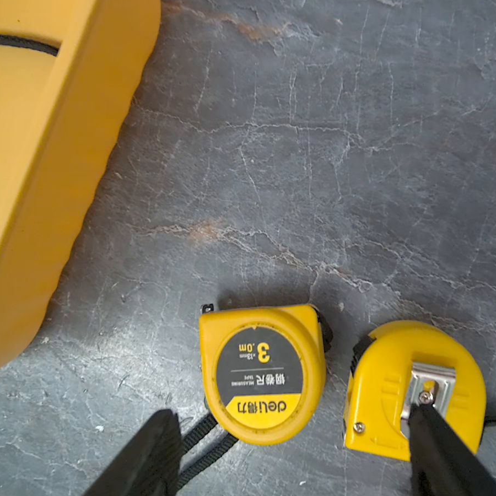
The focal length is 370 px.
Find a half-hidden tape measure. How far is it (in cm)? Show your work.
Location: (410, 365)
Edge pixels: (349, 382), (486, 401)
Apparent size = √((486 - 349)² + (401 - 382)²) = 138 px
Actual size ≈ 5.9 cm
Distance = focal length × actual size / apparent size = 370 × 5.9 / 138 = 15.8 cm
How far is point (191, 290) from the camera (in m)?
0.194
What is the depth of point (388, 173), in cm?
18.5
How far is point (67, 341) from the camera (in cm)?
20.0
